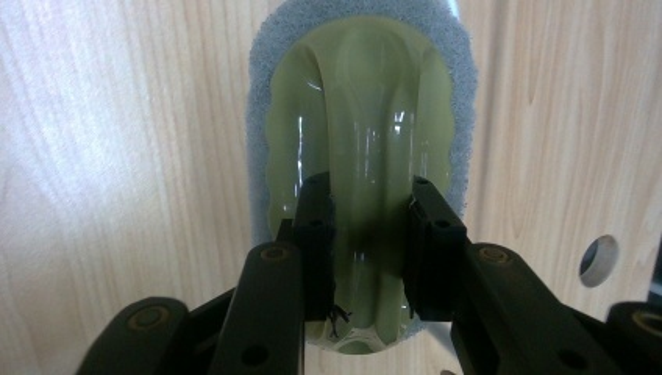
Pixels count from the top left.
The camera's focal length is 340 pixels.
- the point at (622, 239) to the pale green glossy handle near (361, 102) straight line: 13.1 inches.
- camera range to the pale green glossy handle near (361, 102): 3.4 inches.
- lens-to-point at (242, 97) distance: 6.4 inches.
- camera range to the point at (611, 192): 10.9 inches.
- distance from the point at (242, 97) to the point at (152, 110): 1.6 inches.
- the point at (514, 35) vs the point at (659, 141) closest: The point at (514, 35).
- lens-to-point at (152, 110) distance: 5.9 inches.
